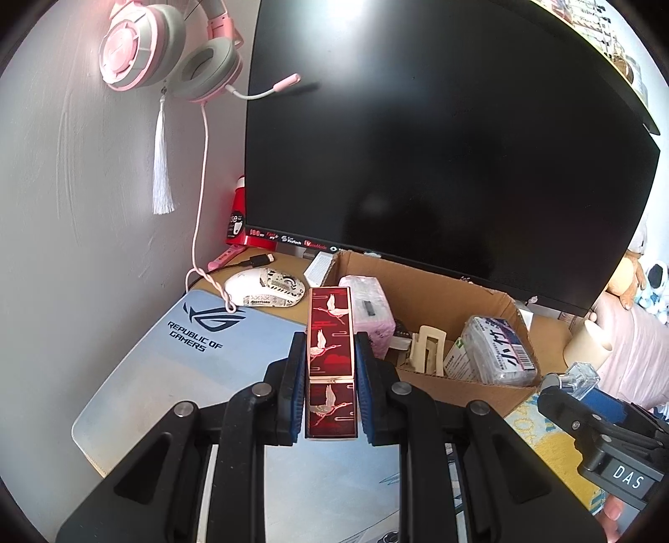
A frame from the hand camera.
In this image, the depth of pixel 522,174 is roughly 21.7 cm.
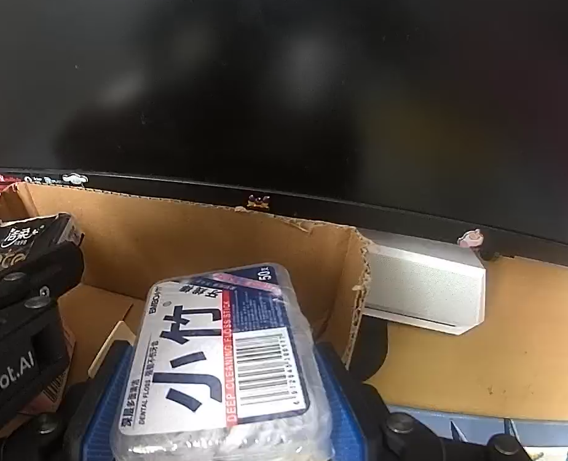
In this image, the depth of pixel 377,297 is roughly 27.4 cm.
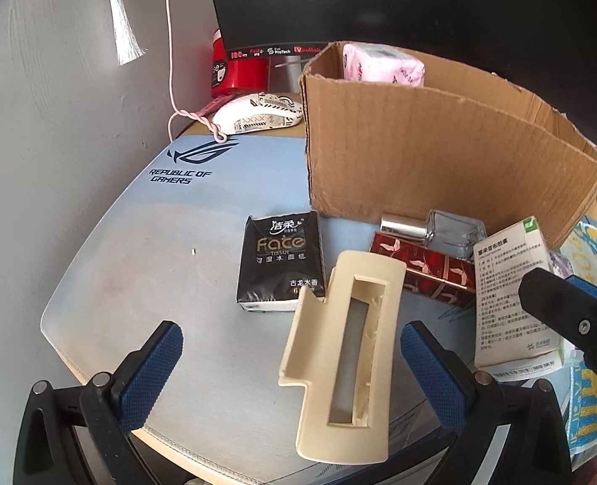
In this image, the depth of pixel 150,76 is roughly 26.2 cm.
